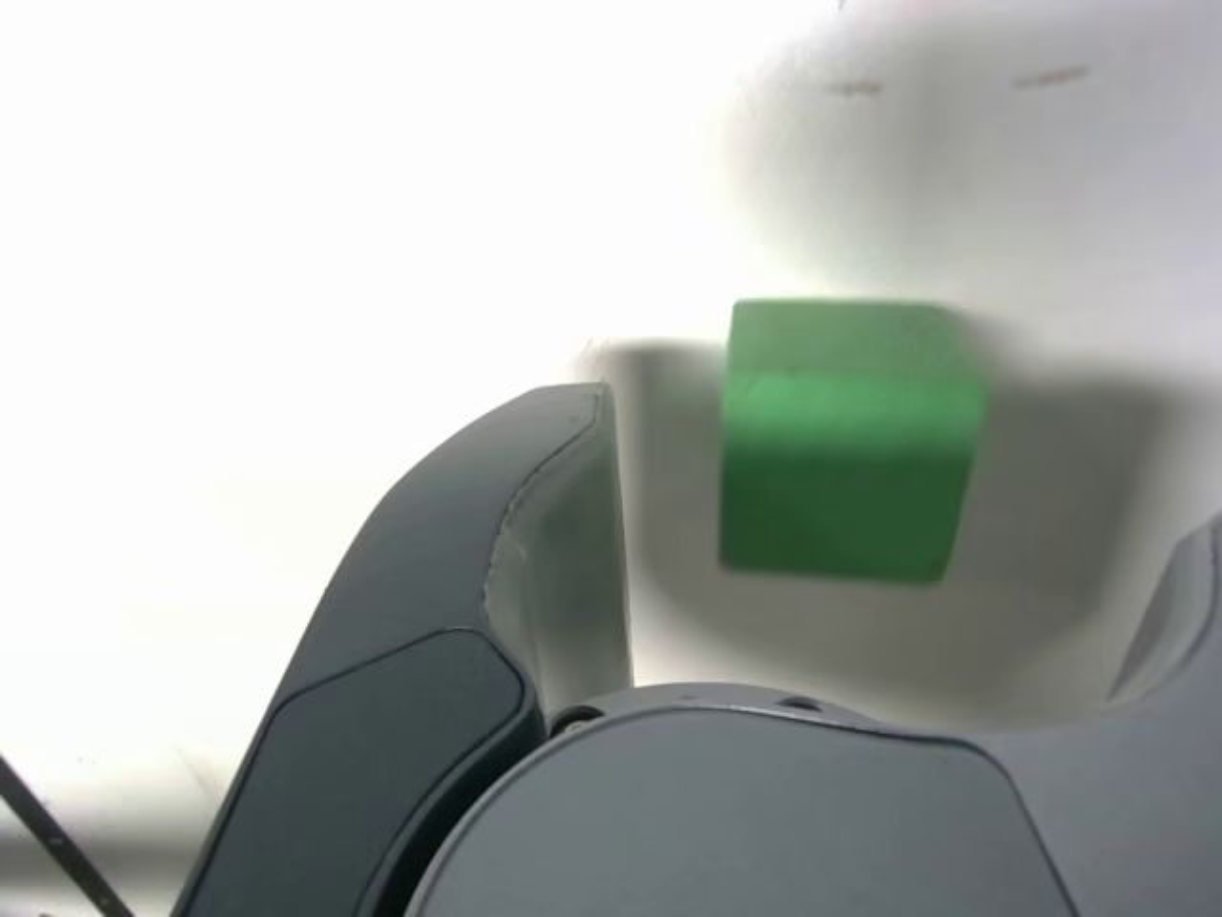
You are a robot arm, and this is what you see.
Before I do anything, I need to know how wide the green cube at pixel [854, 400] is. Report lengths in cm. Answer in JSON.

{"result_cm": 3.9}

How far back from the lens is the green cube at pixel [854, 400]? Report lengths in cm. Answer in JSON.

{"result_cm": 11.7}

